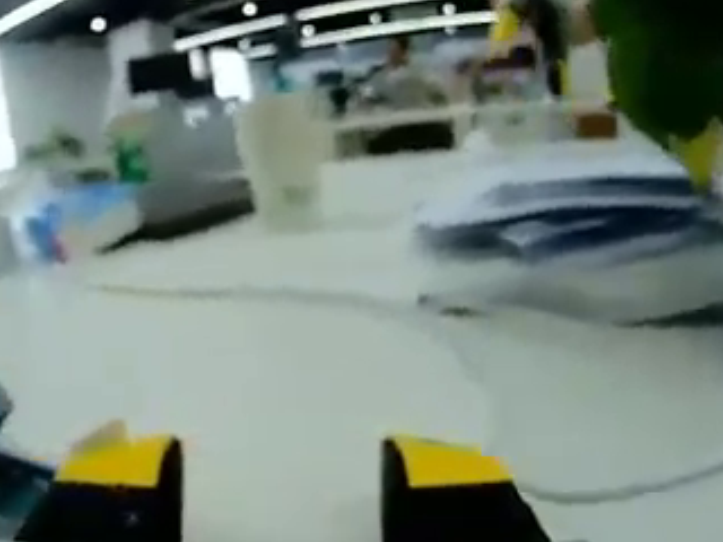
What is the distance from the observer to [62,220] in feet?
1.347

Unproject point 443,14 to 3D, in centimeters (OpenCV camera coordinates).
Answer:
(106.5, -291.9, 497.7)

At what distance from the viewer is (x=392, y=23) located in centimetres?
498.3

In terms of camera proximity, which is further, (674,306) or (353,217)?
(353,217)

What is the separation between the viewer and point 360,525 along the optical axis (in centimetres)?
12.5

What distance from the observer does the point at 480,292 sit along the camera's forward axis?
267mm

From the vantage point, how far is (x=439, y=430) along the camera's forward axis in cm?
16.3

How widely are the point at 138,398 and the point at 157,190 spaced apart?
45.3cm

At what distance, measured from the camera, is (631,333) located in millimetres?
199

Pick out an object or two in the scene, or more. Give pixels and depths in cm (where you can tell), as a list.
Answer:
- white cup [281,161]: 42.9 cm
- cable [613,493]

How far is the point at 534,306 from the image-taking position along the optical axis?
24.0 centimetres

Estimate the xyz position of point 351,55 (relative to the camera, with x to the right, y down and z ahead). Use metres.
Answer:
(-0.052, -2.351, 4.905)

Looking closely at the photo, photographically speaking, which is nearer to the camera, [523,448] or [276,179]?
[523,448]

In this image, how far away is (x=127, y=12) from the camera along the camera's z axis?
185.41 inches

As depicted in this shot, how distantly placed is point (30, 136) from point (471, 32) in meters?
5.181

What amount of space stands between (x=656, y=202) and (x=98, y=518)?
35.3 cm

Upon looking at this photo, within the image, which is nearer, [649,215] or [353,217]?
[649,215]

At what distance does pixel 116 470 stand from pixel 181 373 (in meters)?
0.137
